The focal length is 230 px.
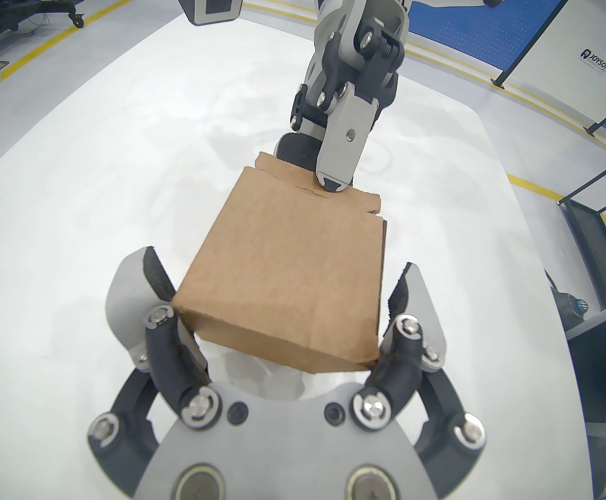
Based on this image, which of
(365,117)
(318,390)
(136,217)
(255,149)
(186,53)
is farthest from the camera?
(186,53)

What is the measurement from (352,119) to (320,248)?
0.07m

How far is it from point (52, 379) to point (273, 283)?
14.6cm

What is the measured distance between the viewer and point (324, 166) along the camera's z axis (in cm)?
12.0

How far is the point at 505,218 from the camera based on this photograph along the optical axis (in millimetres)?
290

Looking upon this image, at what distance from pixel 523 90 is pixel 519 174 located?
179.1cm

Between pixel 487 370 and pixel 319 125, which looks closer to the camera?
pixel 319 125

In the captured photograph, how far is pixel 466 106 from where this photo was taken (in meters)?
0.43

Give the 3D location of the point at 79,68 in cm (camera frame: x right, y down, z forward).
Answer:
(-124.7, -109.7, 119.7)

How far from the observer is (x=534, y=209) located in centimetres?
133.0

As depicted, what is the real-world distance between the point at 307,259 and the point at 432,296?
166 mm

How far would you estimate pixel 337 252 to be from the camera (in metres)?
0.10

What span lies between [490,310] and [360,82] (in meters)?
0.24

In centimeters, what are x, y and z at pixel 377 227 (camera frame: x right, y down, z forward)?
(4.6, -1.4, 11.9)

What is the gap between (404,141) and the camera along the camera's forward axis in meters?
0.32

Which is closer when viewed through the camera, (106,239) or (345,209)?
(345,209)

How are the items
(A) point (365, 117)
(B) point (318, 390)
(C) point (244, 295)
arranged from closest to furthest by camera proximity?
(C) point (244, 295) → (A) point (365, 117) → (B) point (318, 390)

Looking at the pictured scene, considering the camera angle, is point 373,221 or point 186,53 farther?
point 186,53

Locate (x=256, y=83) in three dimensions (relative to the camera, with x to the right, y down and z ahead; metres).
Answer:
(-0.046, -0.232, 0.301)

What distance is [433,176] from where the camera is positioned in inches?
11.54

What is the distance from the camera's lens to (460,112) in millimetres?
413

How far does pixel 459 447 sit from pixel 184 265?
17.2cm

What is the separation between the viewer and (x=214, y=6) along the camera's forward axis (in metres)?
0.12
